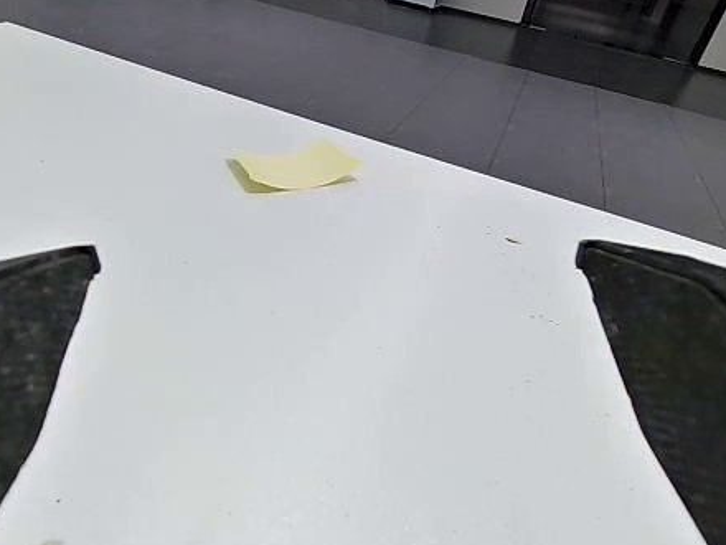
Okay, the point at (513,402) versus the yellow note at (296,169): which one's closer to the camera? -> The point at (513,402)
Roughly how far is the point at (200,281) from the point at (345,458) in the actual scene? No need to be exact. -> 12 centimetres
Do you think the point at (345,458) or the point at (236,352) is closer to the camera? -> The point at (345,458)
